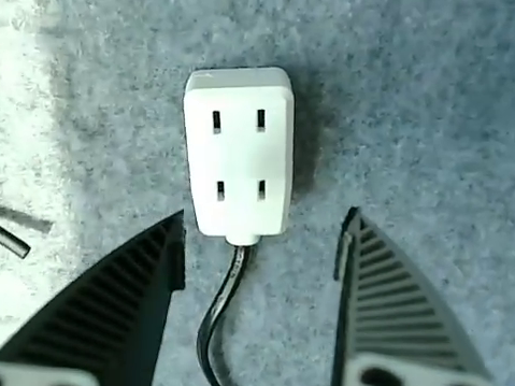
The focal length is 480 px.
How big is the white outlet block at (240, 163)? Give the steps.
Physical size ≈ 5.7 cm
Opposite edges: (237, 69), (243, 245)
Size in pixels = √((243 - 237)² + (245 - 69)²) = 176 px
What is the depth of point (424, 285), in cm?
9.8
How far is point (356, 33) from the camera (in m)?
0.140
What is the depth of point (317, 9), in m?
0.137
